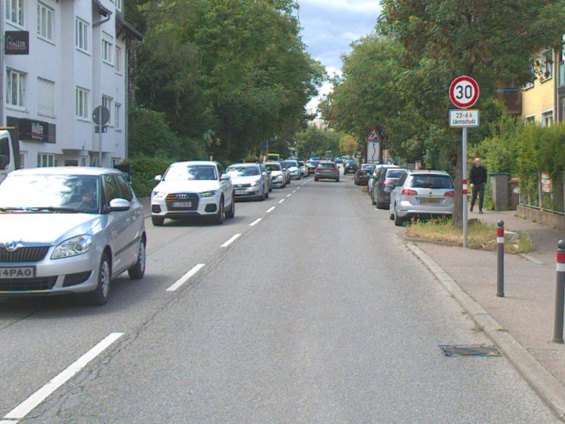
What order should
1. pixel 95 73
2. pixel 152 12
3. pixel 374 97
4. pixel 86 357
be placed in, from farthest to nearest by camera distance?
pixel 152 12 → pixel 374 97 → pixel 95 73 → pixel 86 357

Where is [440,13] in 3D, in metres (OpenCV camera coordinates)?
(3.14, -3.76, 18.90)

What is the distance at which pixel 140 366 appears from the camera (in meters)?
7.61

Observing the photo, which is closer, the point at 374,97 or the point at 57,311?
the point at 57,311

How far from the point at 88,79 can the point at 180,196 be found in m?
16.3

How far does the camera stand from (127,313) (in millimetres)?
10251

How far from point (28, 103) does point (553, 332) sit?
2779 cm

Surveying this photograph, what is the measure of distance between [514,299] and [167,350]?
465 cm

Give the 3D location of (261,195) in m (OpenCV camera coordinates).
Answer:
(-0.82, -0.64, 38.62)

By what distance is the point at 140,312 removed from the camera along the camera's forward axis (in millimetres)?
10311

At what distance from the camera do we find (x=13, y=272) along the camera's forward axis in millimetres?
10458

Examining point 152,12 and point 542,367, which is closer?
point 542,367

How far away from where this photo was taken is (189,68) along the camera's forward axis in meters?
54.2

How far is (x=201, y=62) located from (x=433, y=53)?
106 ft

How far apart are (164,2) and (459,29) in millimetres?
35867

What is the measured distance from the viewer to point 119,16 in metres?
45.3

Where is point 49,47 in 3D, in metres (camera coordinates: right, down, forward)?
(-8.59, -5.79, 36.04)

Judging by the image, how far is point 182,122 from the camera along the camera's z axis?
55.8 metres

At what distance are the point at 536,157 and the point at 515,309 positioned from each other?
15551mm

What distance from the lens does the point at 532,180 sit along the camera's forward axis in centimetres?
2636

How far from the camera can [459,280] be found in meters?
12.8

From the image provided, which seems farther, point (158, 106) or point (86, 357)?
point (158, 106)

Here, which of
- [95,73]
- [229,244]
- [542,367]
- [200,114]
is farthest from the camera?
[200,114]
